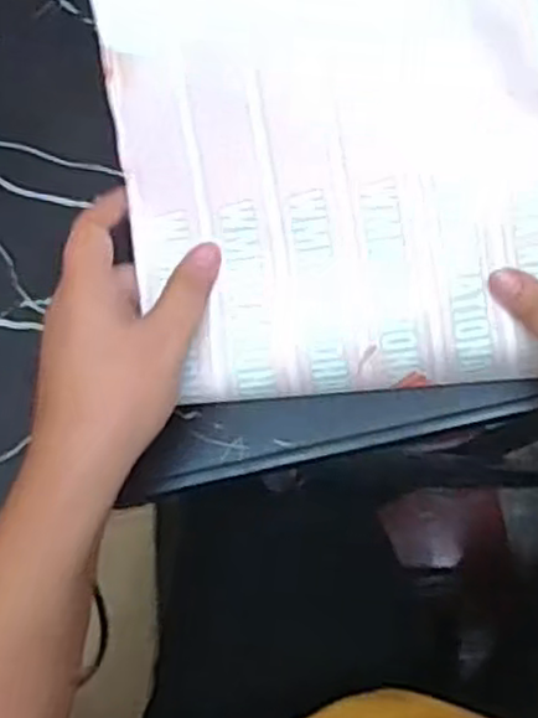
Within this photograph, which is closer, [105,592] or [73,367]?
[73,367]

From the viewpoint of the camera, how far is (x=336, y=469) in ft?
2.000

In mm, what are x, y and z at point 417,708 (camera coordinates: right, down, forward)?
(73, 163, 446)

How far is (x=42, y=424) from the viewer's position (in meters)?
0.382

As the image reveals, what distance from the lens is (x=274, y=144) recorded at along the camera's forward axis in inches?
15.80

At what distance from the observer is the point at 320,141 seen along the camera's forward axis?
1.298 ft

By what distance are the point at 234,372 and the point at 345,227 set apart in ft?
0.282

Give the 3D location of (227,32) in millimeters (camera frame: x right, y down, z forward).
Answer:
(-20, -153, 388)

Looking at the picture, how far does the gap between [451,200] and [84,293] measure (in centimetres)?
17.1

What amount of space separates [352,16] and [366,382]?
17.2 cm

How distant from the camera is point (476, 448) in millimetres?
731

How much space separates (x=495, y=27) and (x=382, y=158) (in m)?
0.079

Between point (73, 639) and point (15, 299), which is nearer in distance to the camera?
point (73, 639)

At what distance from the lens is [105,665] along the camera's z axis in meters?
0.915

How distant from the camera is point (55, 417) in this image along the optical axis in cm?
37.7

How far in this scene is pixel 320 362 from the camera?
1.350 ft

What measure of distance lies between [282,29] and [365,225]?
0.100m

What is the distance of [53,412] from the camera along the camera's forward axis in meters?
0.377

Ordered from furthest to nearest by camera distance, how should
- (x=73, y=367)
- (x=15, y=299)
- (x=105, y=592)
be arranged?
(x=105, y=592)
(x=15, y=299)
(x=73, y=367)

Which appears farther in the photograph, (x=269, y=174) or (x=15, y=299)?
(x=15, y=299)

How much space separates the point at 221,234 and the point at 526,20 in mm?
176

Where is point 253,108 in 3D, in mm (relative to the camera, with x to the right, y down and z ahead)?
(-8, -119, 397)

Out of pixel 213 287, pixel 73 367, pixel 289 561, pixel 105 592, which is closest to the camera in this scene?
pixel 73 367
